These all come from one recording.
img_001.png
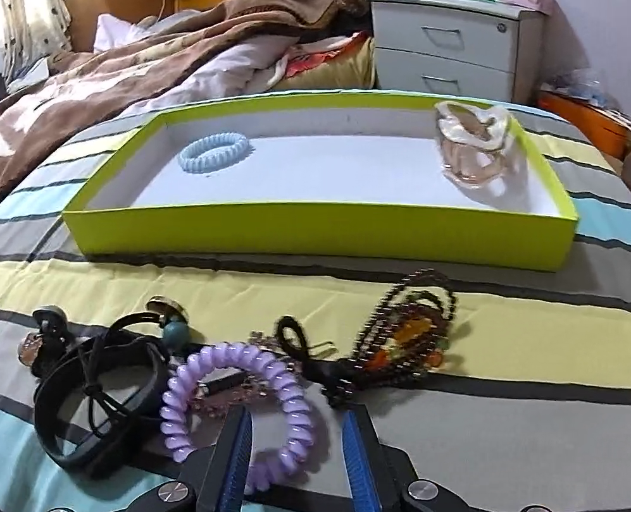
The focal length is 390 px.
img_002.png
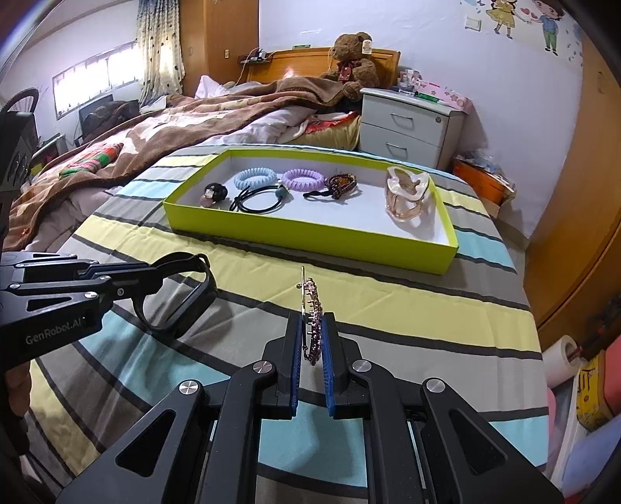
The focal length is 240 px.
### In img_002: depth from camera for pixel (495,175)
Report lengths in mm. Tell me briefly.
Roughly 866 mm from the viewpoint.

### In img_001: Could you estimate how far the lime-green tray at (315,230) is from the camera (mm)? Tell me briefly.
Approximately 179 mm.

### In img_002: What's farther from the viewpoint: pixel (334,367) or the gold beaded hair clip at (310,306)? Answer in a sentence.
The gold beaded hair clip at (310,306) is more distant.

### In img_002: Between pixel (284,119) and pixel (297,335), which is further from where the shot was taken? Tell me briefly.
Farther: pixel (284,119)

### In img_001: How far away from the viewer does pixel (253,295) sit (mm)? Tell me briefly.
Estimated at 176 mm.

